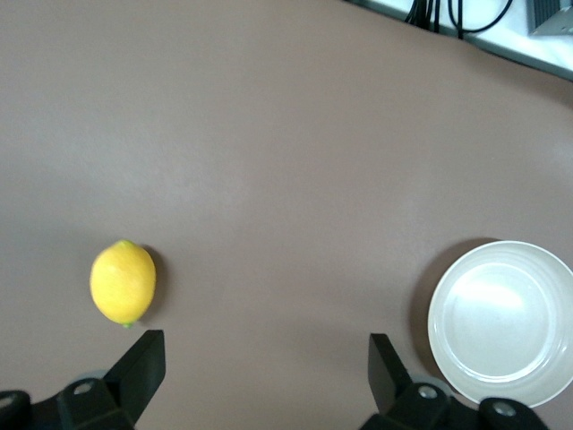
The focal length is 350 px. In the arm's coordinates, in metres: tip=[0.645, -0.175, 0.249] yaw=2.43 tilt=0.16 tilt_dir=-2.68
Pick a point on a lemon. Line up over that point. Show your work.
Lemon: pixel (122, 278)
Going straight down, the gripper lands at: (268, 284)
Error right in the image ≈ -0.151 m
Error up in the image ≈ 0.016 m
Image right, in the arm's axes = (cos(yaw), sin(yaw)) = (cos(2.43), sin(2.43)) = (-0.757, 0.653)
Image up, in the arm's axes = (-sin(yaw), cos(yaw)) = (-0.653, -0.757)
Move = error right × image right + error up × image up = -0.151 × (-0.757, 0.653) + 0.016 × (-0.653, -0.757) = (0.104, -0.111) m
Target = tip + move = (0.645, -0.175) + (0.104, -0.111) = (0.749, -0.286) m
Distance to move = √(0.104² + (-0.111)²) = 0.152 m
Lined up to begin with (within 0.02 m)? 0.152 ≥ 0.02, so no
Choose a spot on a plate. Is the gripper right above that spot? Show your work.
Plate: pixel (500, 318)
Going straight down, the gripper lands at: (268, 284)
Error right in the image ≈ 0.282 m
Error up in the image ≈ -0.049 m
Image right, in the arm's axes = (cos(yaw), sin(yaw)) = (cos(2.43), sin(2.43)) = (-0.757, 0.653)
Image up, in the arm's axes = (-sin(yaw), cos(yaw)) = (-0.653, -0.757)
Move = error right × image right + error up × image up = 0.282 × (-0.757, 0.653) + (-0.049) × (-0.653, -0.757) = (-0.181, 0.221) m
Target = tip + move = (0.645, -0.175) + (-0.181, 0.221) = (0.464, 0.046) m
Distance to move = √((-0.181)² + 0.221²) = 0.286 m
Lined up (within 0.02 m)? 0.286 ≥ 0.02, so no
